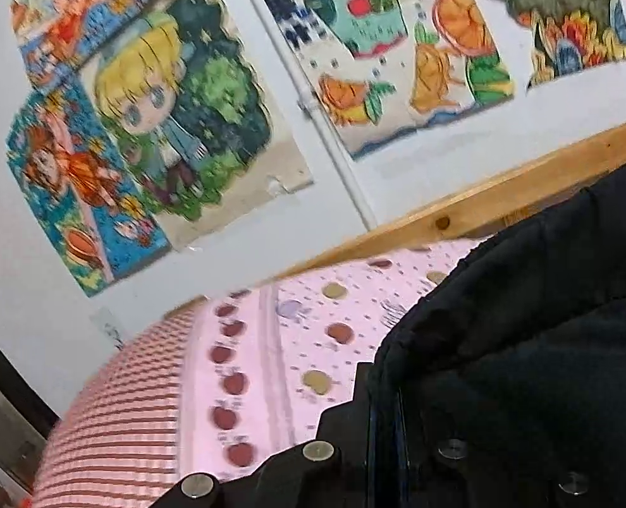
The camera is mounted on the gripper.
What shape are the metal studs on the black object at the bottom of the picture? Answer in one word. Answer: Round
Is distance camera to the pink bed at (273, 340) smaller than 50 cm? Reply YES or NO. Answer: YES
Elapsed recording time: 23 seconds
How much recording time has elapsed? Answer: The elapsed recording time is 23 seconds.
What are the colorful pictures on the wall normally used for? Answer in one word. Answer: Decoration
If you stretched a string from the pink bed at (273, 340) straight to the surface at (169, 378), how long would it be? Answer: Approximately 8.4 cm
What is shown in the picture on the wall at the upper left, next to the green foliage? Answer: A blond cartoon character
